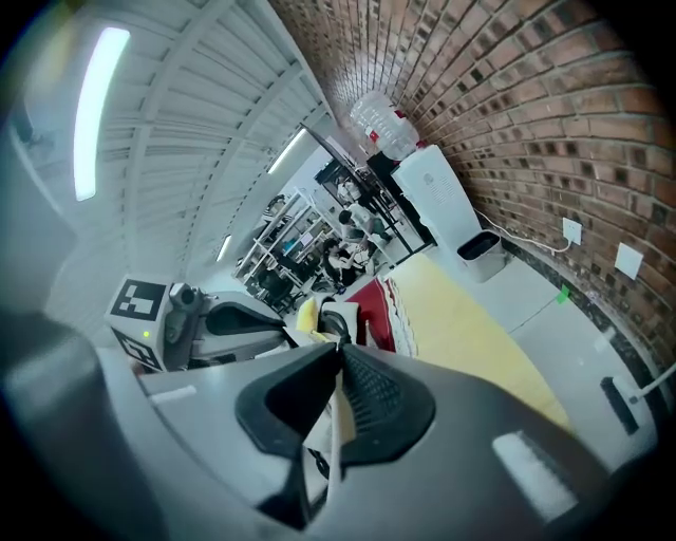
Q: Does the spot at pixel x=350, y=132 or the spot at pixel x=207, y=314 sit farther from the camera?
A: the spot at pixel x=350, y=132
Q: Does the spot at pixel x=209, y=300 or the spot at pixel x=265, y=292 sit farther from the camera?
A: the spot at pixel x=265, y=292
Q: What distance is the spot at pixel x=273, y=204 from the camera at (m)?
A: 3.78 m
